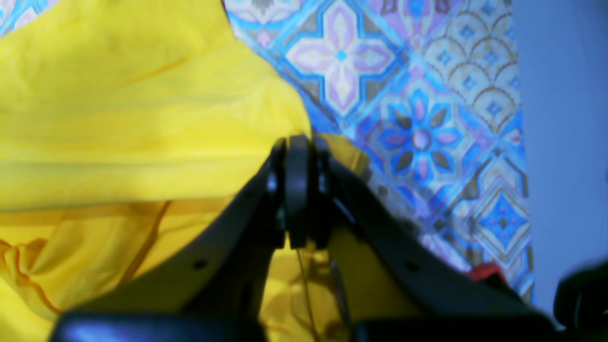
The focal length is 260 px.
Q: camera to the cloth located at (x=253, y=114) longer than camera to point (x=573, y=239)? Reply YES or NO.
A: NO.
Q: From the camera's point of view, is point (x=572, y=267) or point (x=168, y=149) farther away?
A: Point (x=572, y=267).
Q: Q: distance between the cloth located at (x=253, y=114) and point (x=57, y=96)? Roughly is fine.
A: 0.13 metres.
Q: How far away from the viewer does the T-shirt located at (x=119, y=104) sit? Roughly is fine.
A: 0.17 metres.
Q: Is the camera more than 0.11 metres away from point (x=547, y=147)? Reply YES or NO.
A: YES.
